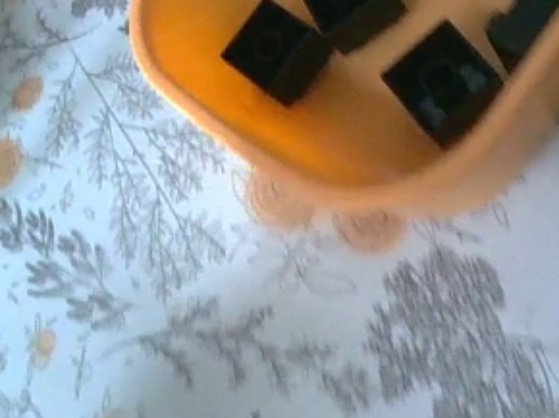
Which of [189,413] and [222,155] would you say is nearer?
[189,413]

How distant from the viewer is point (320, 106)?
1.009 feet

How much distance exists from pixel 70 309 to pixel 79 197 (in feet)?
0.18

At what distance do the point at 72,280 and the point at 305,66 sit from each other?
0.15 m

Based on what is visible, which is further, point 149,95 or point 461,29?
point 149,95

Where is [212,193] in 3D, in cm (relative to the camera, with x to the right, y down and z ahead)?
(-2.8, -0.7, 33.0)

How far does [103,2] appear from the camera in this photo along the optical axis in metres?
0.40

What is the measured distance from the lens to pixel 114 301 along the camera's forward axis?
0.34m

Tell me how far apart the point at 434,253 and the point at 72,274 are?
0.18 metres

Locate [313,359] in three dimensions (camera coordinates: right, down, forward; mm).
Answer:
(13, 57, 286)

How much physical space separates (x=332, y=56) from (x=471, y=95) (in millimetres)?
77

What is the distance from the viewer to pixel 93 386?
0.34 m

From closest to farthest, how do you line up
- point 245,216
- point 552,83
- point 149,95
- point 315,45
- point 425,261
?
point 552,83 → point 425,261 → point 315,45 → point 245,216 → point 149,95

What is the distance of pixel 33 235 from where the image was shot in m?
0.38

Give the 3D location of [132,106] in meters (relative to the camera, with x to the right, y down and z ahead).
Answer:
(-0.070, -0.049, 0.368)

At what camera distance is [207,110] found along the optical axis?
0.26 m

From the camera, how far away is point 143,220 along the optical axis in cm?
34.6

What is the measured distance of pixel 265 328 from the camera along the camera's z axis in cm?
30.0

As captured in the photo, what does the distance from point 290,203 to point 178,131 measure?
0.07 m

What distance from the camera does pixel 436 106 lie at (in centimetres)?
26.0

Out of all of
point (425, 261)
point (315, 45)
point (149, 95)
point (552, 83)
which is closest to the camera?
point (552, 83)

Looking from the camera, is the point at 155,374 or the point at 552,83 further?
the point at 155,374

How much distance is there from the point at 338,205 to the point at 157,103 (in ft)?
0.54
